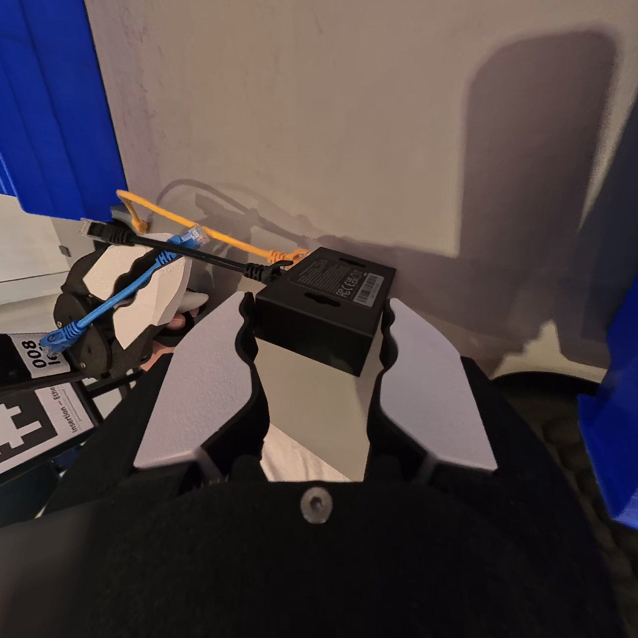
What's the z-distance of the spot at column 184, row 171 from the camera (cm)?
roughly 25.8 centimeters

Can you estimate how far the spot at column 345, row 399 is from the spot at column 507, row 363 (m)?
roughly 0.129 meters

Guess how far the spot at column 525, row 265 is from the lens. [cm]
roughly 13.3 centimeters

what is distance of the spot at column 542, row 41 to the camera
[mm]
roughly 106 millimeters

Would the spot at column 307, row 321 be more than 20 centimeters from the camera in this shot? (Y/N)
N

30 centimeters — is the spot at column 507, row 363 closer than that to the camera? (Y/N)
Y

